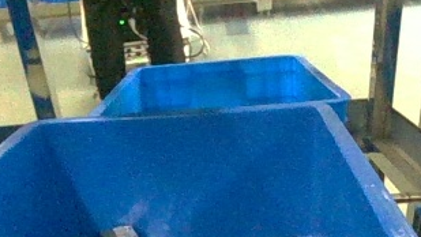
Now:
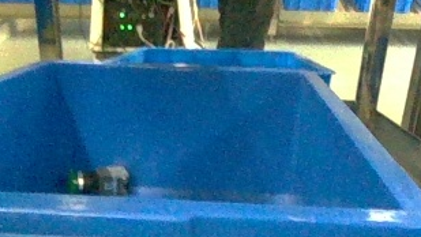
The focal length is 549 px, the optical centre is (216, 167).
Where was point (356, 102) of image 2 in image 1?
[369, 102]
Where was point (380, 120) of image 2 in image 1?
[397, 120]
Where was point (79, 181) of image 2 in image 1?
out of view
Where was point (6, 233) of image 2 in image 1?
out of view
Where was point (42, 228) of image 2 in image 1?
out of view
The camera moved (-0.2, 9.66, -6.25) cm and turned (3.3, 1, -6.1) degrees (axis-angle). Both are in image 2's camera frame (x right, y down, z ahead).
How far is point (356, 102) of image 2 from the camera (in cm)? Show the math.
Match in image 1: (369, 102)
Lens distortion: small
Without the rotation = (369, 102) rotated by (-3.3, -1, 6.1) degrees = (362, 150)
Disparity in y = 150 - 102 = 48 px
Pixels from centre = 150 - 167 = -17 px
Depth = (focal length · move down - pixels from centre · move ahead) / disparity = (549 · 9.66 - (-17) · (-6.25)) / 48 = (5303.34 - 106.25) / 48 = 5197.09 / 48 = 108.3 cm
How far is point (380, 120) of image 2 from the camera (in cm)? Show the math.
Match in image 1: (397, 120)
Lens distortion: small
Without the rotation = (397, 120) rotated by (-3.3, -1, 6.1) degrees = (388, 171)
Disparity in y = 171 - 120 = 51 px
Pixels from centre = 171 - 167 = 4 px
Depth = (focal length · move down - pixels from centre · move ahead) / disparity = (549 · 9.66 - 4 · (-6.25)) / 51 = (5303.34 - (-25)) / 51 = 5328.34 / 51 = 104.5 cm
